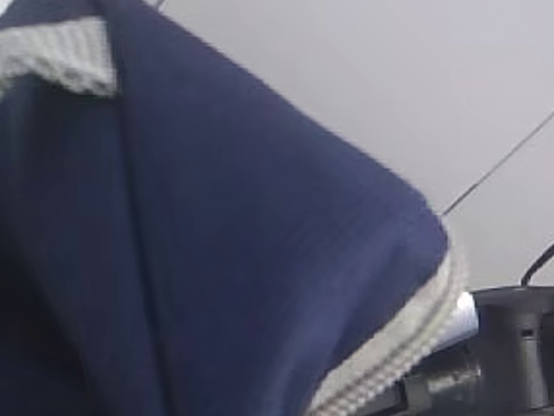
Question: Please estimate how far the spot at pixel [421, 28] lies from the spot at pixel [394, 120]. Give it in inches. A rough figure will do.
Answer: 3 in

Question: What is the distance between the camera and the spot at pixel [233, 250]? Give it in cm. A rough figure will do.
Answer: 10 cm

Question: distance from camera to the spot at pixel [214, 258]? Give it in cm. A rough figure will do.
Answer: 10 cm

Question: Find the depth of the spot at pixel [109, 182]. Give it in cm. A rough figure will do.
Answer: 11 cm

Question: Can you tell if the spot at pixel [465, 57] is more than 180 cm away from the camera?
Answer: Nope

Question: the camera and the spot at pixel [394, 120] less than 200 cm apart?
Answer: Yep

